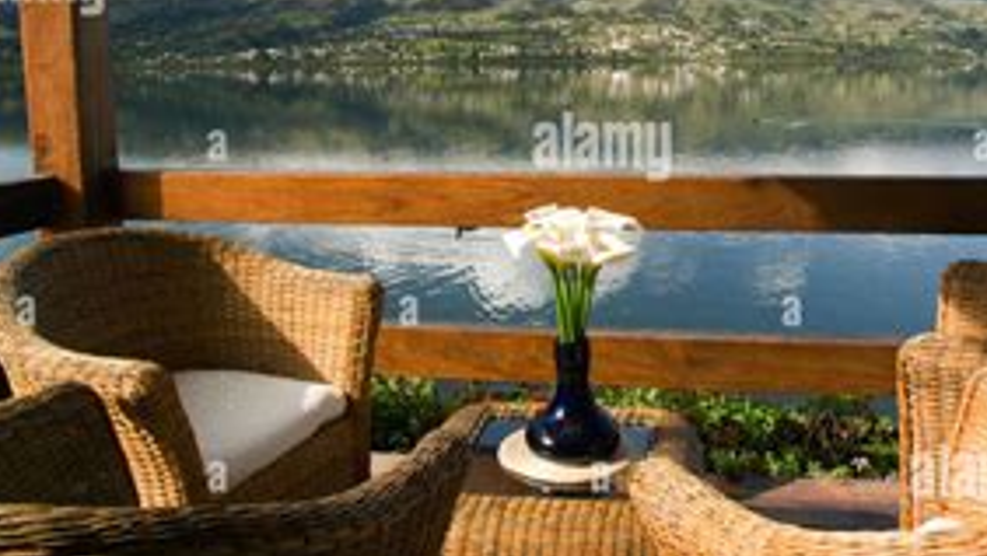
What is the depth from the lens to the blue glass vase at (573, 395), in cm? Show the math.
Opposite edges: (579, 335), (579, 465)
Actual size across the line of sight: about 27.0 cm
Apparent size = 465 - 335 = 130 px
Focal length: about 880 px
Distance = focal length * actual size / apparent size = 880 * 27.0 / 130 = 182.8 cm
